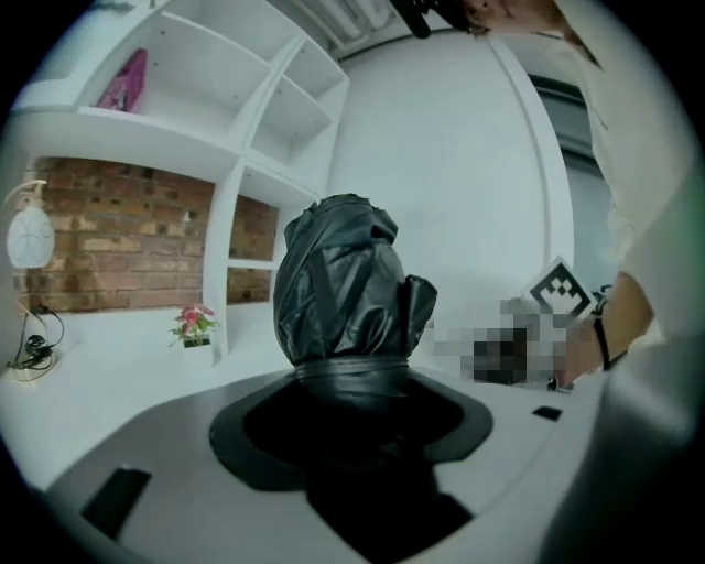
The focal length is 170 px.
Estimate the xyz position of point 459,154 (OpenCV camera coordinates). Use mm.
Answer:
(390, -468, 447)

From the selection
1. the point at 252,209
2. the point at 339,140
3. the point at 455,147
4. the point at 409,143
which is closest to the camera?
the point at 455,147

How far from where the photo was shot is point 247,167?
32.7cm

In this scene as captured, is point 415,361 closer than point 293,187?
No

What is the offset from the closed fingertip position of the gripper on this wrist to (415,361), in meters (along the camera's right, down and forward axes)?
(0.226, 0.232, 0.442)

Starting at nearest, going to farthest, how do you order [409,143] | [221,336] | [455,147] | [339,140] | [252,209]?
[221,336]
[455,147]
[409,143]
[252,209]
[339,140]

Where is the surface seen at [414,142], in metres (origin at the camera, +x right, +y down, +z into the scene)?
(0.255, -0.574, 0.529)

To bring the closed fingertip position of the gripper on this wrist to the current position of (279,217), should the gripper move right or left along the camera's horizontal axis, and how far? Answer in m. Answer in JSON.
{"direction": "left", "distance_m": 0.321}

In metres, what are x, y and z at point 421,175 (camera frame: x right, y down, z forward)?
(0.260, -0.406, 0.530)

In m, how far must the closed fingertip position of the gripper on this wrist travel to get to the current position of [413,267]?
0.513

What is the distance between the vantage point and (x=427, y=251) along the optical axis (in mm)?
536

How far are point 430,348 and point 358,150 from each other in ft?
2.989

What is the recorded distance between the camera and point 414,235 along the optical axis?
558mm

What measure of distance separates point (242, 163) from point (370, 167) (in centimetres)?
52.6

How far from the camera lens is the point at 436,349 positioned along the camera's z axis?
1.695 ft

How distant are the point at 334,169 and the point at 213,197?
582 millimetres

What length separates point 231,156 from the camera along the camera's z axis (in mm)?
295

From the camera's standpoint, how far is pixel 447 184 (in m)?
0.483

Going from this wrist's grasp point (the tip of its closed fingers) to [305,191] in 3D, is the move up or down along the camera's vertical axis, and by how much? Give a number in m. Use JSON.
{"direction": "up", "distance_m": 0.357}

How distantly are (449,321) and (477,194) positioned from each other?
0.435 meters

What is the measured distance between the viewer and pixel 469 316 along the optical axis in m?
0.462

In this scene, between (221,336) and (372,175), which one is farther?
(372,175)

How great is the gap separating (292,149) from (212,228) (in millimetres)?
523

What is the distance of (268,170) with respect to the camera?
1.206 ft

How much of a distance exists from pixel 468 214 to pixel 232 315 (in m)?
0.921

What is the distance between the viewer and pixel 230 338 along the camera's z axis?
17.80 inches

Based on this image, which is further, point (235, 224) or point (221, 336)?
point (235, 224)
